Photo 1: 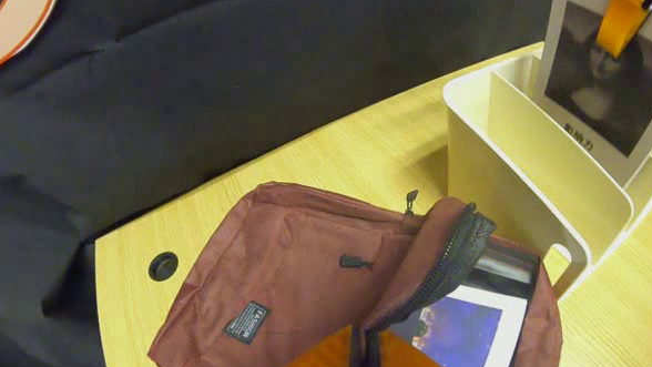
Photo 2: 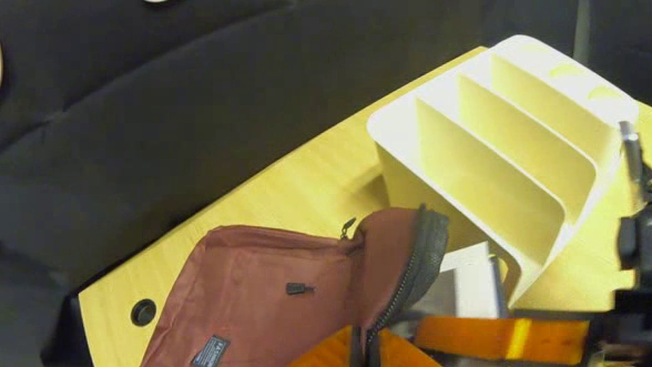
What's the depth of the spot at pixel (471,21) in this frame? 0.697 metres
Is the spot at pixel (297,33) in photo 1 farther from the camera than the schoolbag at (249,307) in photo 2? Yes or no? Yes
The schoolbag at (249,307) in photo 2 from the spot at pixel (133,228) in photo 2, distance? 0.307 metres
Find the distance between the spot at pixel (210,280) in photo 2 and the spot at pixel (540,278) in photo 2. 0.417 metres
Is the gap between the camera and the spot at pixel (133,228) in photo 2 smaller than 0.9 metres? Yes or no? Yes
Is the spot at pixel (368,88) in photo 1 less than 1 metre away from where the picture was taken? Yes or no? Yes
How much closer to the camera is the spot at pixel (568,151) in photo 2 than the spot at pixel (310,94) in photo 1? 0.207 metres
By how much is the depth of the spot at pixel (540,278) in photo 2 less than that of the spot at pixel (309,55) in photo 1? 0.110 metres
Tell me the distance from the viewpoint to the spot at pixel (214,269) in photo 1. 0.372 metres
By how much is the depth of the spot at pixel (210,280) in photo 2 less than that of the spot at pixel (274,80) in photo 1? 0.091 metres
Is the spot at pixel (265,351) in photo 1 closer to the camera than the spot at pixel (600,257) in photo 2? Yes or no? Yes
